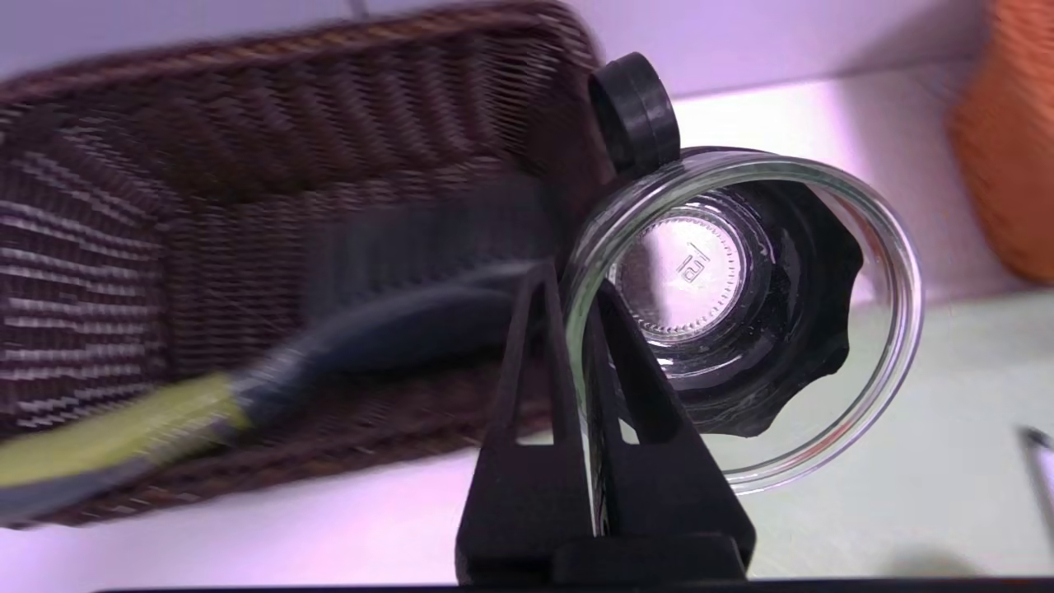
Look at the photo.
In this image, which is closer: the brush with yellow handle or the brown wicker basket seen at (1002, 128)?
The brush with yellow handle is in front.
